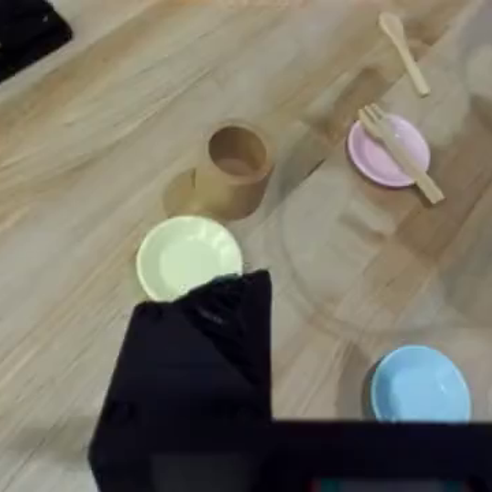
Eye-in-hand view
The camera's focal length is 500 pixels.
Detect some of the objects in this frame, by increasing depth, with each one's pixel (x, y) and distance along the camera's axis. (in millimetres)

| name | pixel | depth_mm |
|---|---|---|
| wooden cup | [228, 183] | 364 |
| blue plate | [410, 383] | 382 |
| yellow plate | [179, 254] | 388 |
| pink plate | [366, 153] | 460 |
| wooden fork | [373, 119] | 464 |
| wooden spoon | [390, 23] | 538 |

